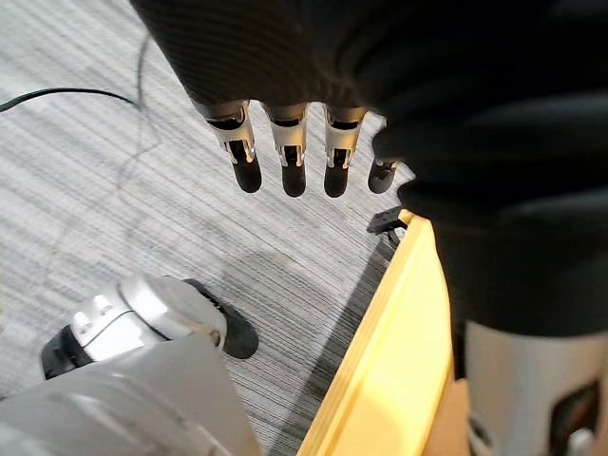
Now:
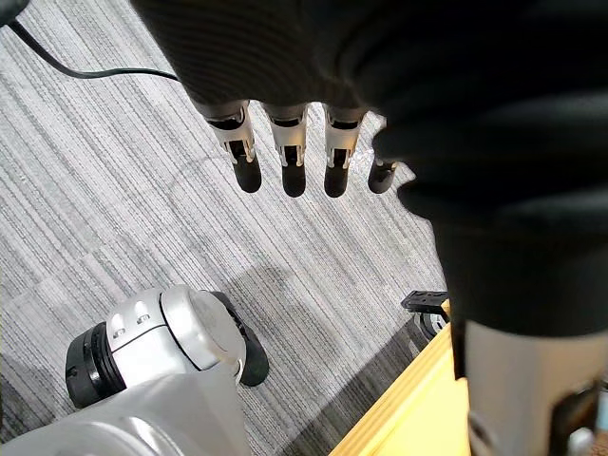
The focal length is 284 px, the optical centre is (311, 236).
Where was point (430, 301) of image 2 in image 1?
[390, 218]
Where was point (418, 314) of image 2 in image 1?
[385, 234]
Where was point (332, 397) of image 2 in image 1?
[329, 332]
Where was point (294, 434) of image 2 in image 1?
[307, 374]
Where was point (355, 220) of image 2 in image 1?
hidden
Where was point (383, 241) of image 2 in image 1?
hidden
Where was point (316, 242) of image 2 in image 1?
[267, 200]
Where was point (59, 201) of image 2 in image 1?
out of view
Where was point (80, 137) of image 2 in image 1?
out of view
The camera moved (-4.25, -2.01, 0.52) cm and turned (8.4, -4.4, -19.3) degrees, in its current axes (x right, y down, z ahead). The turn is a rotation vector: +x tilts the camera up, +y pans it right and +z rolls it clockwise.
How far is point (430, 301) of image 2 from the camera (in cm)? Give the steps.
Match in image 1: (390, 218)
Lens distortion: small
Without the rotation = (390, 218) rotated by (-8.4, 4.4, 19.3) degrees = (409, 291)
Disparity in x = 409 - 430 = -21 px
Pixels from centre = 409 - 311 = 98 px
Depth = (focal length × move right - pixels from centre × move ahead) / disparity = (284 × (-4.25) - 98 × 0.52) / (-21) = (-1207 - 50.96) / (-21) = -1257.96 / (-21) = 59.9 cm
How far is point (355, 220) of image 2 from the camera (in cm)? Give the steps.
Match in image 1: hidden, so can't triangulate
Depth ≈ 66.6 cm
